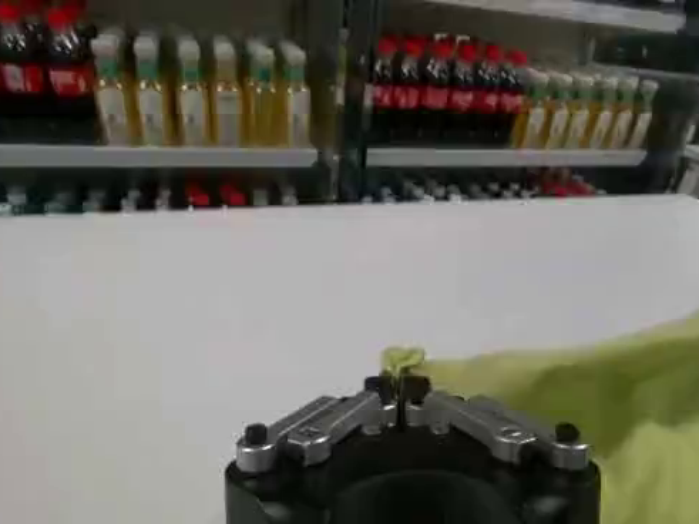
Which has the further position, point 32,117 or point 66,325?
point 32,117

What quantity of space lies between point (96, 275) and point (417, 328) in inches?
10.89

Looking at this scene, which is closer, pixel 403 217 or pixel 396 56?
pixel 403 217

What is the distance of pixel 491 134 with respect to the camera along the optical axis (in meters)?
1.222

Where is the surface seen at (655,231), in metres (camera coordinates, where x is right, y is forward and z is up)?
(0.422, 0.627, 0.042)

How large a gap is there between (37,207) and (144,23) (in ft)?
1.625

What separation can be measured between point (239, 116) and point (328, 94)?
0.196 m

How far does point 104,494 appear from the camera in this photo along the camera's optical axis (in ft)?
0.766

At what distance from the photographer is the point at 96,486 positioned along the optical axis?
0.237m

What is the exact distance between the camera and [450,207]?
24.95 inches

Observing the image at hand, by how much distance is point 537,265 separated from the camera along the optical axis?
501 millimetres

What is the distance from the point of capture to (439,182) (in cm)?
139.3

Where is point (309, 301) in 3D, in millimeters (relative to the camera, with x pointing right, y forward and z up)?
(-33, 401, -33)

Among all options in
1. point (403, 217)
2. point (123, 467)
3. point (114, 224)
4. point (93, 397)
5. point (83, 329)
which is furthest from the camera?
point (403, 217)

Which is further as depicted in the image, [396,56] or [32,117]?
[396,56]

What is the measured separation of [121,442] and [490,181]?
135.5cm

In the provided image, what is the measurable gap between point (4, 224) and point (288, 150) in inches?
25.08

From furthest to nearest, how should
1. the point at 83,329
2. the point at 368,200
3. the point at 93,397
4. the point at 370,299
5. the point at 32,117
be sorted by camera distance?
the point at 368,200 → the point at 32,117 → the point at 370,299 → the point at 83,329 → the point at 93,397

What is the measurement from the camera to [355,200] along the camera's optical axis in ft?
3.408

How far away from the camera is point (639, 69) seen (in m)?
1.387

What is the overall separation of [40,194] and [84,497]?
1.052m

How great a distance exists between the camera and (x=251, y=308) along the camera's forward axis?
0.385m

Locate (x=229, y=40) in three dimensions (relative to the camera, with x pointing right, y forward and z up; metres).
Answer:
(-0.254, 1.017, 0.473)
